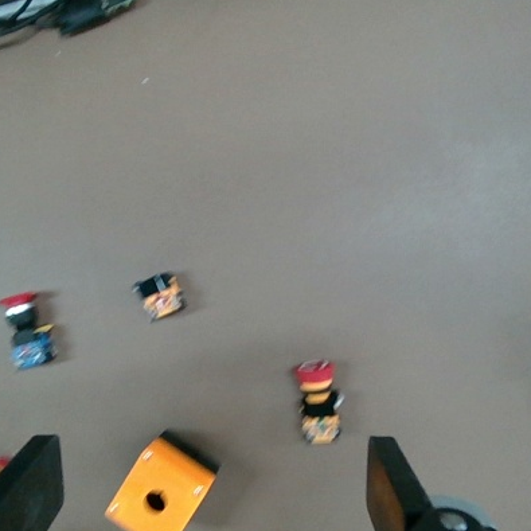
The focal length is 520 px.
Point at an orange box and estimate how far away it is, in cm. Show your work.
Location: (168, 481)
Endpoints: (131, 471), (194, 512)
Span in pixels = √((194 − 131)² + (512 − 471)²) = 75 px
Real span ≈ 7.1 cm
Depth = focal length × real span / span in pixels = 520 × 7.1 / 75 = 49.2 cm
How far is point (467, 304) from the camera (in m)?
0.502
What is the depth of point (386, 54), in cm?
50.6
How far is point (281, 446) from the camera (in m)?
0.532
